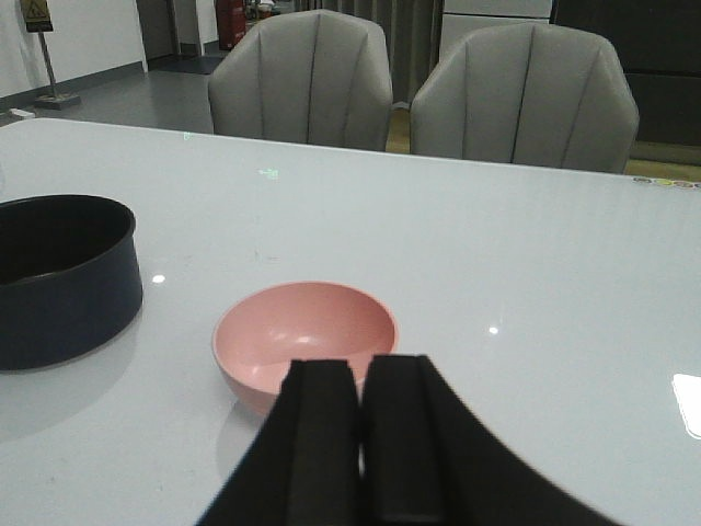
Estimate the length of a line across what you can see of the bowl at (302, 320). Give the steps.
Real size ~ 13.3 cm
Edge pixels: (219, 365), (390, 314)
Size in the image = sqrt((390 - 219)**2 + (365 - 314)**2) = 178 px
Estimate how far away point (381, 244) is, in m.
0.628
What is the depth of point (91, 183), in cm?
79.8
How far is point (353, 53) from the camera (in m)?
1.270
